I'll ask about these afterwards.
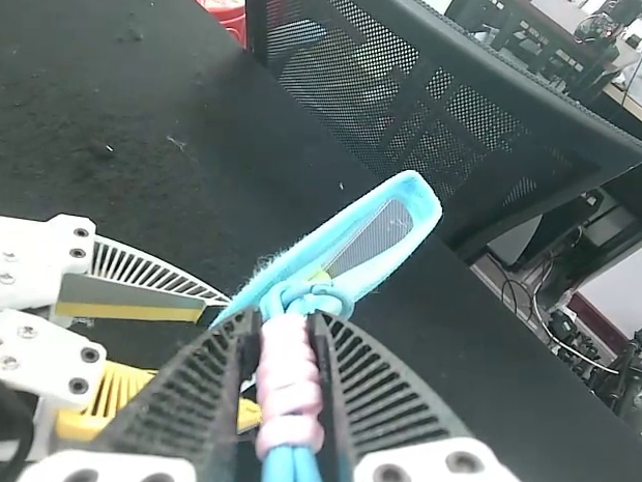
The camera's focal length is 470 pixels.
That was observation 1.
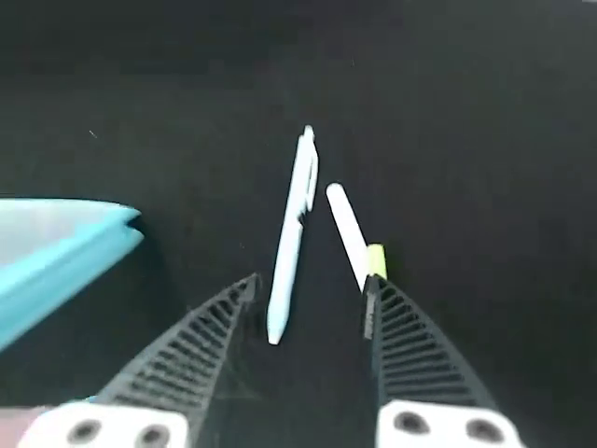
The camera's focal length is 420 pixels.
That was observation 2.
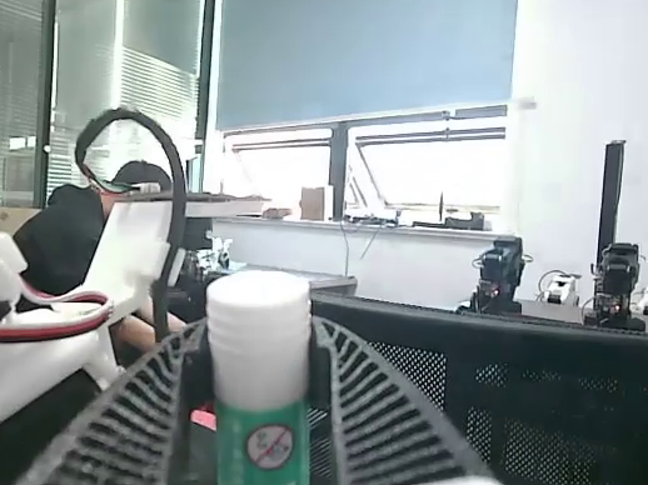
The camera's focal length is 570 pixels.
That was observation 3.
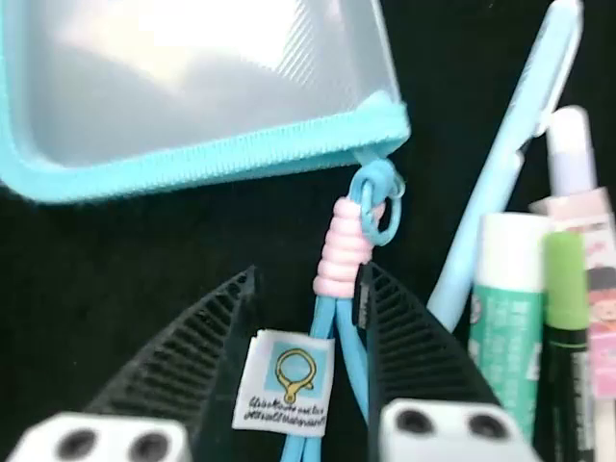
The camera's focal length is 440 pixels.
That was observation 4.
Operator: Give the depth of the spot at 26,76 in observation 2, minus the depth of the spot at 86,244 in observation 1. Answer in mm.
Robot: 143 millimeters
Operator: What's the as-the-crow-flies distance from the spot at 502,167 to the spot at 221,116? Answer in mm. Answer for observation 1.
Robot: approx. 309 millimeters
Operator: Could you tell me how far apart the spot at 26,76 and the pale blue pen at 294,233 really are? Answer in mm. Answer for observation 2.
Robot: approx. 239 millimeters
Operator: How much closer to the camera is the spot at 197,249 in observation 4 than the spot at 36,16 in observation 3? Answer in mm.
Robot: 2170 millimeters
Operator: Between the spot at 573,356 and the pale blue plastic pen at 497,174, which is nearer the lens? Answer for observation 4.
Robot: the spot at 573,356
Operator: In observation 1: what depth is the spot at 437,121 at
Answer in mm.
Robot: approx. 515 millimeters
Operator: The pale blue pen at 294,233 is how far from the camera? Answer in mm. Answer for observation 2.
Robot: approx. 258 millimeters
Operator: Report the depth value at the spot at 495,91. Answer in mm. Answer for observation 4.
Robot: approx. 157 millimeters
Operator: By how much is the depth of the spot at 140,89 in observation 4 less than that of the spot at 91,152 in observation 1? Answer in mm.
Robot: 262 millimeters
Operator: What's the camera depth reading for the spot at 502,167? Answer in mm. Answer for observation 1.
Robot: approx. 504 millimeters
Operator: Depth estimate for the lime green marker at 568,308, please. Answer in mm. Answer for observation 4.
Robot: approx. 124 millimeters
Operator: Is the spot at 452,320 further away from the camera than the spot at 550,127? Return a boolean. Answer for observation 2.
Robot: false
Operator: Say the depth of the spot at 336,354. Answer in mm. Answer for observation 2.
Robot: approx. 234 millimeters
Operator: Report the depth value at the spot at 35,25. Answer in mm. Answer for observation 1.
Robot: approx. 494 millimeters
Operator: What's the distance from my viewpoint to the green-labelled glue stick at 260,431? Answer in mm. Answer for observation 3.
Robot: approx. 120 millimeters
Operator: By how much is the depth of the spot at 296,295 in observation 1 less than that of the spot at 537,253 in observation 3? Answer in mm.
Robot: 2076 millimeters
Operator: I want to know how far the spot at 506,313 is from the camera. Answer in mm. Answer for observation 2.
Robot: approx. 240 millimeters
